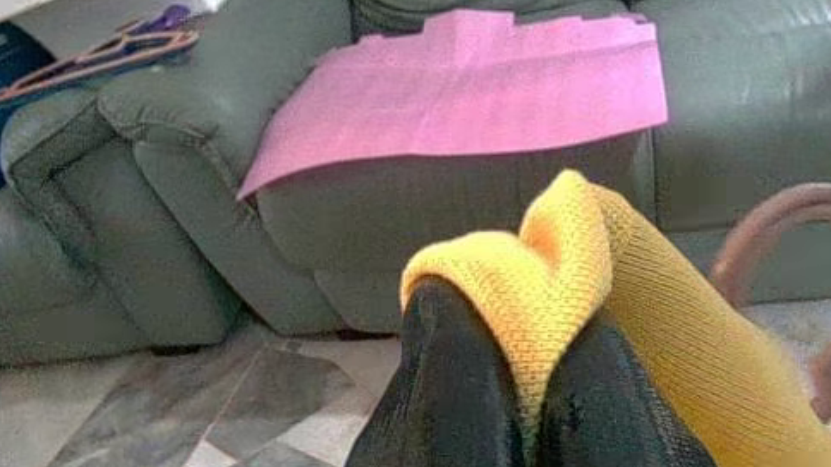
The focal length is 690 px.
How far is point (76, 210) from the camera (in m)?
1.172
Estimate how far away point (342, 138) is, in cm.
95.9
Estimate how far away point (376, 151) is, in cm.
91.2
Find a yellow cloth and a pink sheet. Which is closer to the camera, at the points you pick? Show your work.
Yellow cloth: at (582, 258), depth ≈ 8.2 cm
Pink sheet: at (473, 86), depth ≈ 98.3 cm
Compare the depths: 8.2 < 98.3
Answer: yellow cloth
